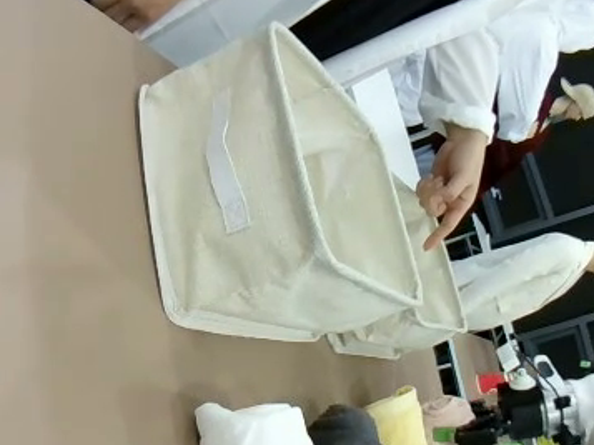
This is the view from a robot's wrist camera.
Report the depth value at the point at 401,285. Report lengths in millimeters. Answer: Close to 652 mm.
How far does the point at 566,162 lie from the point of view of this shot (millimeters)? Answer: Close to 3853 mm.
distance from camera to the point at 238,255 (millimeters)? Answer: Around 433 mm.
